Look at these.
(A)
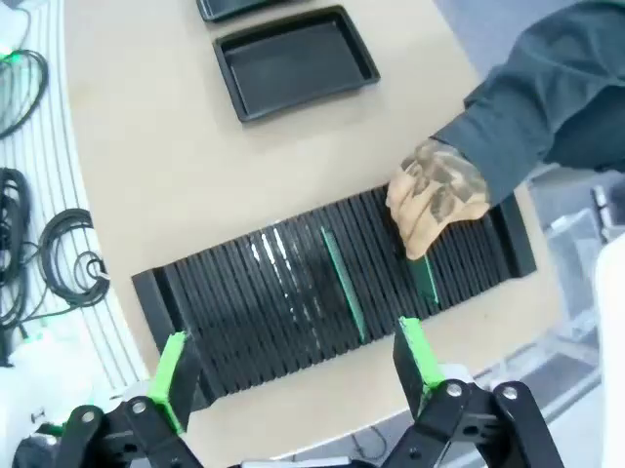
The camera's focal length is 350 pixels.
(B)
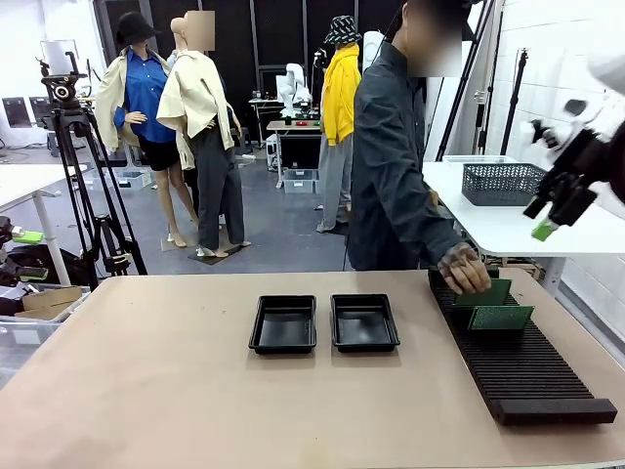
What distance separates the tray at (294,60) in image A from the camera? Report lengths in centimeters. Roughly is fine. 44 centimeters
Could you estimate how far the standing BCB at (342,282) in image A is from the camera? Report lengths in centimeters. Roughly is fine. 39 centimeters
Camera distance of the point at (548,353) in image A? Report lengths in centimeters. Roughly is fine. 137 centimeters
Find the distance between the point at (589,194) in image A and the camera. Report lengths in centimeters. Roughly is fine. 142 centimeters
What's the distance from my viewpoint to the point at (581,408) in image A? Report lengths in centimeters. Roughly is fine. 130 centimeters
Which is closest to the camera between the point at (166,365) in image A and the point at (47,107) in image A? the point at (166,365) in image A
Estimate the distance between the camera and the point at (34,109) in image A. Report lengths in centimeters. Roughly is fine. 55 centimeters
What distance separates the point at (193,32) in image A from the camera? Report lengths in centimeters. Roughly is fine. 43 centimeters
